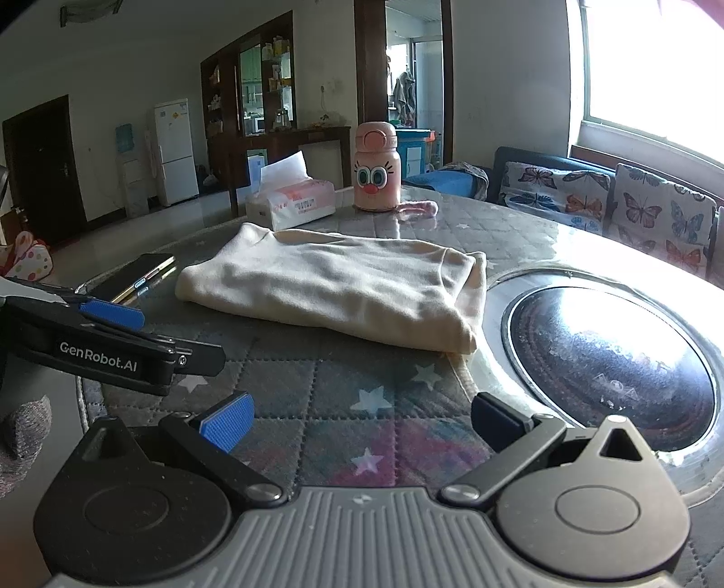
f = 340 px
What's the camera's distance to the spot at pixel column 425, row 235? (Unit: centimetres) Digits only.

44.8

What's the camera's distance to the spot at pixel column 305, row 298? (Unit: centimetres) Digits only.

27.1

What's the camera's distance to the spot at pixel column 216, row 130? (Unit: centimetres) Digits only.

388.9

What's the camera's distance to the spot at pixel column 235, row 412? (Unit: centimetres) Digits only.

10.8

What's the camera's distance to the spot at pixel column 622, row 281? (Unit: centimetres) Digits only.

33.8

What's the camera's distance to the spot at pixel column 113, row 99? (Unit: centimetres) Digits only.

281.5

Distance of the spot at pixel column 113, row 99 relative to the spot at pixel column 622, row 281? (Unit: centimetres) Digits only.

522.0

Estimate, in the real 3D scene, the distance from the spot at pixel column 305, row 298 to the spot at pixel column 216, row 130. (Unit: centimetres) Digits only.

486.5

